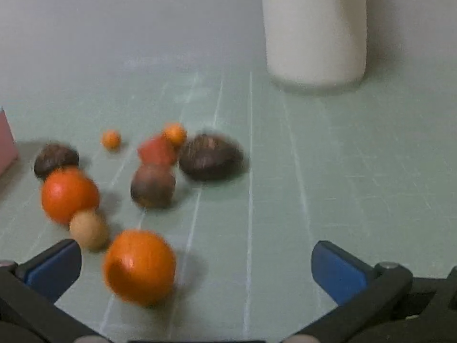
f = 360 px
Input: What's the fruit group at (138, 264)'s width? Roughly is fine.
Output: 4 cm.
